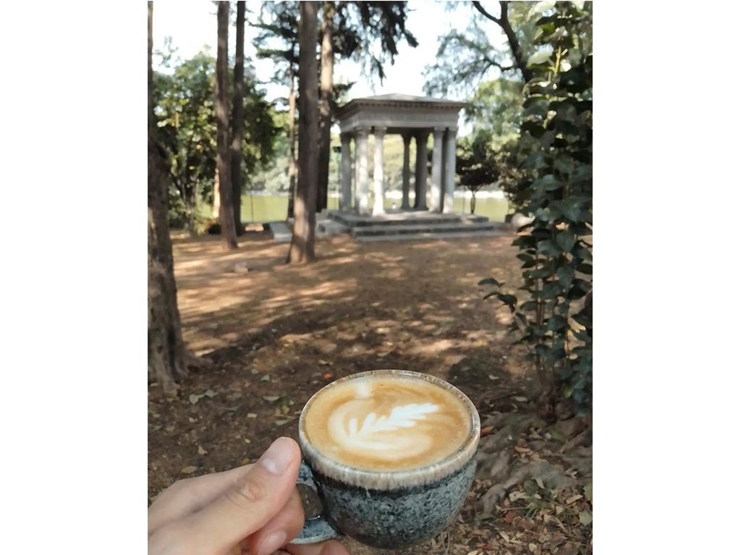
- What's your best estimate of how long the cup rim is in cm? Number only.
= 8.8
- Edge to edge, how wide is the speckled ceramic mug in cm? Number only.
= 8.9
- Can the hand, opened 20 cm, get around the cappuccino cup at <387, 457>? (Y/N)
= Y
